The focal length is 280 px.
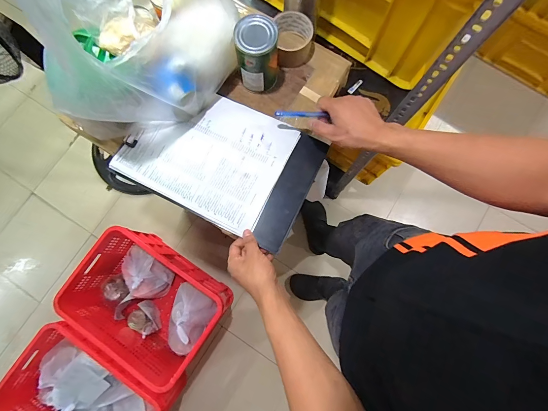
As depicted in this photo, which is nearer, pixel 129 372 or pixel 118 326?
pixel 129 372

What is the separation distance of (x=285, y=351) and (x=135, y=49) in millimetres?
415

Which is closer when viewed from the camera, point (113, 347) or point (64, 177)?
point (113, 347)

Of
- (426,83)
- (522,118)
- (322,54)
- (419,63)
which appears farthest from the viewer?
(522,118)

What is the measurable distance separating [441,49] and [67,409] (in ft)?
4.91

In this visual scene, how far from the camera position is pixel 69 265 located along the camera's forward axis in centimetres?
136.0

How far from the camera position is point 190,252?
1.33 m

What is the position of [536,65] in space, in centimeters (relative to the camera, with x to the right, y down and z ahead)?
(131.0, -69.8, 145.0)

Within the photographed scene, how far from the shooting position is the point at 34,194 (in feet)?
4.60

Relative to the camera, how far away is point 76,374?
3.069ft

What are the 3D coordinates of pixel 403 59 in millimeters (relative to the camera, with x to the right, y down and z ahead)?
(288, -326, 637)

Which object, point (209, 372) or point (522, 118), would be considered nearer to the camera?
point (209, 372)

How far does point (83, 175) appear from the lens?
136.5cm

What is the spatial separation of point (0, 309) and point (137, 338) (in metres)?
0.77

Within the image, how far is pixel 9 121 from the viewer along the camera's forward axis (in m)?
1.51

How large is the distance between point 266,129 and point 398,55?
1.195 ft

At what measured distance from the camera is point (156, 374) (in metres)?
0.99

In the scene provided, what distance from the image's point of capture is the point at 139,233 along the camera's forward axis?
112.3 cm

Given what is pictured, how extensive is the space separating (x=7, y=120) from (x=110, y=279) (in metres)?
1.15

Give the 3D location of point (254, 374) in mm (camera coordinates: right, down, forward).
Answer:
(-100, 853, 1404)

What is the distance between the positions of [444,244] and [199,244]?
1146mm

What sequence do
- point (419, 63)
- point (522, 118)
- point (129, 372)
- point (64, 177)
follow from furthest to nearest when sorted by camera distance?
point (522, 118) > point (64, 177) > point (129, 372) > point (419, 63)

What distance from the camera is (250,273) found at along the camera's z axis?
0.42m
